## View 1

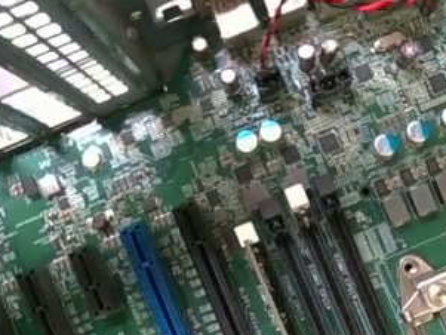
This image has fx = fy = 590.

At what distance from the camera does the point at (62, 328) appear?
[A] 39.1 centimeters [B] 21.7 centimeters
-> B
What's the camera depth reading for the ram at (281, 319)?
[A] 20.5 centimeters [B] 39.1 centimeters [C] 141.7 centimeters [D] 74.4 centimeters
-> A
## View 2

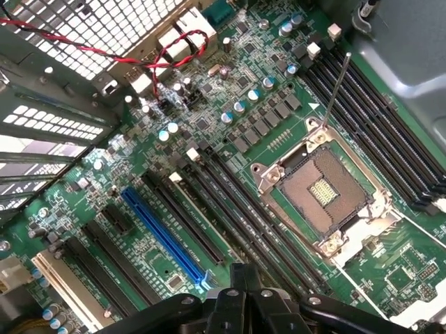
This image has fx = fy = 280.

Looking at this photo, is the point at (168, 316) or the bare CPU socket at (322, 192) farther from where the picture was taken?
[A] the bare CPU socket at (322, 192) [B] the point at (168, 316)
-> A
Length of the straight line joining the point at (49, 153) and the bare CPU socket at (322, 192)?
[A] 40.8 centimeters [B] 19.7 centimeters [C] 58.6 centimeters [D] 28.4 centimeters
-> B
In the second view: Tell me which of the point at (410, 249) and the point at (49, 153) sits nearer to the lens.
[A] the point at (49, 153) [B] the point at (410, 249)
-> A
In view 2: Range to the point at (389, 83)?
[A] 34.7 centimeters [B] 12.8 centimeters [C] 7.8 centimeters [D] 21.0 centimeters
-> D
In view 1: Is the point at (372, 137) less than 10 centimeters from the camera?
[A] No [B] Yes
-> A
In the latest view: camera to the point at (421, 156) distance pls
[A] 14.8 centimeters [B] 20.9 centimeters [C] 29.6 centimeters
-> B
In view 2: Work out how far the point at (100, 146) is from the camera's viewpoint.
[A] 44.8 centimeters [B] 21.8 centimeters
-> B
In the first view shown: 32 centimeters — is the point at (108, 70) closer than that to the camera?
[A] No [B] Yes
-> B
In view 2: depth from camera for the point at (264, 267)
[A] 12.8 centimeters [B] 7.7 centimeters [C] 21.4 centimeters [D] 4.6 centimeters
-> C
